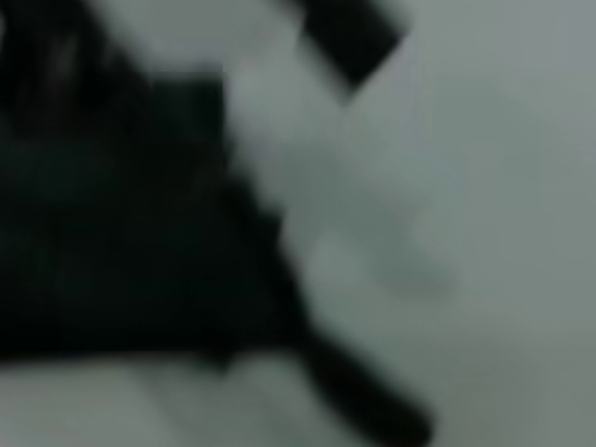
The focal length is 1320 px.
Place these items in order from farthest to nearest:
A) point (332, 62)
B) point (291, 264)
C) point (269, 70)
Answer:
point (269, 70) > point (291, 264) > point (332, 62)

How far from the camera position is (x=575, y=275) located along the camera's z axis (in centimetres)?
34.9

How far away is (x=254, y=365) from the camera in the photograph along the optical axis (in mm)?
324

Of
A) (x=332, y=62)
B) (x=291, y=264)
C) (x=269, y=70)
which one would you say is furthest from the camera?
(x=269, y=70)

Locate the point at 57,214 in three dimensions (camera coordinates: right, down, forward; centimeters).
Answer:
(-5.8, -0.2, 32.5)

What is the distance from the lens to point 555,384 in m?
0.326

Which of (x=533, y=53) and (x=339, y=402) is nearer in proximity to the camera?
(x=339, y=402)

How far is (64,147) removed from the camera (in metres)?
0.333

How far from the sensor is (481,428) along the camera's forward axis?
1.037 ft

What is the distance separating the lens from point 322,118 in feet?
1.251

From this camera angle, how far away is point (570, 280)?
1.144 feet

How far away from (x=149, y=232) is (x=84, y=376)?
38mm

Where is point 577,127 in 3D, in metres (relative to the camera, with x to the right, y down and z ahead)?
(0.082, -0.028, 0.386)

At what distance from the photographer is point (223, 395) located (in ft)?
1.044

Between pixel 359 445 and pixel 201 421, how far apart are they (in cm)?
3.8

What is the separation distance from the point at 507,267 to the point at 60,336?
0.118 meters

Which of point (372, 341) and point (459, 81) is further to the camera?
point (459, 81)

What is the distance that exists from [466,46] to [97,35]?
0.631 ft

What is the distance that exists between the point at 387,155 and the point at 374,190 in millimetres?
14

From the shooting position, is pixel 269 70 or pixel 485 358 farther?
pixel 269 70

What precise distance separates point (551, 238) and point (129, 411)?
0.124m

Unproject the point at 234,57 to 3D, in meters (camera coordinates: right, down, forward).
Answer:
(-0.018, -0.049, 0.395)

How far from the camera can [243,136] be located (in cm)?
37.5
